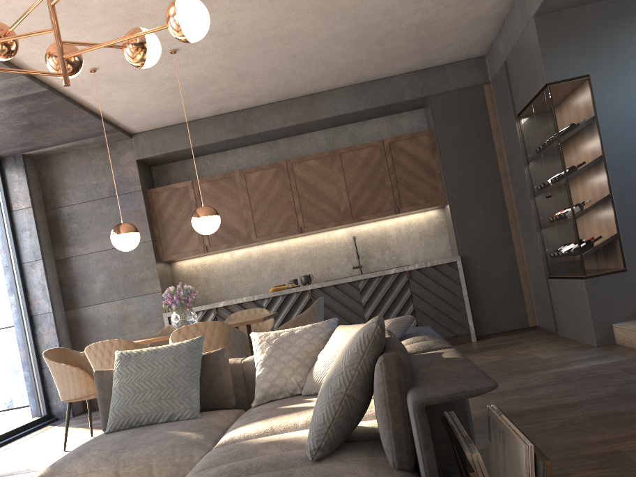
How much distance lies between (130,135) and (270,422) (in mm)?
5286

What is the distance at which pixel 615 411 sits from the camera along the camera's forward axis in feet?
10.3

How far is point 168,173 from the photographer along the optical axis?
301 inches

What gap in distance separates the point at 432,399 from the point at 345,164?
18.4 ft

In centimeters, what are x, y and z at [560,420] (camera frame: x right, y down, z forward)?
(126, 95, 314)

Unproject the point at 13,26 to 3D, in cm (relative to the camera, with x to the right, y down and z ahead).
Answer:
(-153, -106, 317)

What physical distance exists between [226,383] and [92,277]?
4377 millimetres

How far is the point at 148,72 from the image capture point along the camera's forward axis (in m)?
5.54

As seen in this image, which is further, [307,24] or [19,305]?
[19,305]

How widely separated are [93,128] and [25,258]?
1.68m

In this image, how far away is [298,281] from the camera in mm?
7443

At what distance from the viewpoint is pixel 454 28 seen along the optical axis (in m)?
5.97

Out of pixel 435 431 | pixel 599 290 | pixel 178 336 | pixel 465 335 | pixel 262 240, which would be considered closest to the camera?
pixel 435 431

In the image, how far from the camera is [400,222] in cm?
738

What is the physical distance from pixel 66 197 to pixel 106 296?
49.2 inches

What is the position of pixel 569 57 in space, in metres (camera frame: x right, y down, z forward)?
(2.05, -1.46, 5.17)

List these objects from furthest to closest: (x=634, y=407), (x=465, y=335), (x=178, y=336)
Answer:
(x=465, y=335), (x=178, y=336), (x=634, y=407)

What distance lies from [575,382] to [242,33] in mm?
3661

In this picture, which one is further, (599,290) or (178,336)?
(599,290)

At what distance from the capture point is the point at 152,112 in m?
6.62

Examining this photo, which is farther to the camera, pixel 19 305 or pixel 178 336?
pixel 19 305

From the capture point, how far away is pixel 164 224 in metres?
7.27

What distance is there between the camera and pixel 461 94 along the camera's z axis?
691cm
